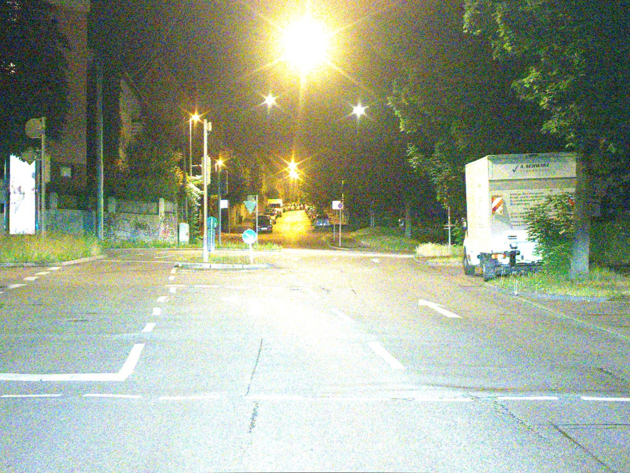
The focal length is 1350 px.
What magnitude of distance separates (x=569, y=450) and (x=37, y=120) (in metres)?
42.6

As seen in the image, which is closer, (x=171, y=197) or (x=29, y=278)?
(x=29, y=278)

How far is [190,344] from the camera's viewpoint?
1625 cm

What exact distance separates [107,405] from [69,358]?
3.87 meters

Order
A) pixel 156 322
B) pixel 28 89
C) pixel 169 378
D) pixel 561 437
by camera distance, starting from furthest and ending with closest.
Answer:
pixel 28 89
pixel 156 322
pixel 169 378
pixel 561 437

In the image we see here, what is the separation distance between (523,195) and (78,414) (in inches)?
877

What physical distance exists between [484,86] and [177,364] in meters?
29.7

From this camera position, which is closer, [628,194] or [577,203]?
[577,203]

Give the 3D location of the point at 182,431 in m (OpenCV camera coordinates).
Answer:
(-0.96, 1.40, 9.80)

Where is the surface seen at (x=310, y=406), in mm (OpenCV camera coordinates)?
(-37, 1392, 11169)

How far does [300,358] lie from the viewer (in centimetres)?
1494

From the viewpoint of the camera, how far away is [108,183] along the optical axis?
68560 millimetres

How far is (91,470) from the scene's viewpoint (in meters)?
8.19

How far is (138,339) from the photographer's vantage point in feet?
55.2

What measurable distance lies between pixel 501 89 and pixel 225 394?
106 feet

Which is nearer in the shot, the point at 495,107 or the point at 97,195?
the point at 495,107

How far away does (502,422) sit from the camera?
407 inches

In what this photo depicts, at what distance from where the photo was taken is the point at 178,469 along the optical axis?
828 centimetres

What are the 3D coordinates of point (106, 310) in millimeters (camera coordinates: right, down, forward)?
(-3342, 1179, 21619)

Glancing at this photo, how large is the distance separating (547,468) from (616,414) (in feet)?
8.52

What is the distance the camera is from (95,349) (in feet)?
50.9

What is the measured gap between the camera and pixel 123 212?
229ft

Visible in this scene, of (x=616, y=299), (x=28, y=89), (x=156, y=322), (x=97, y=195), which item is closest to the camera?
(x=156, y=322)
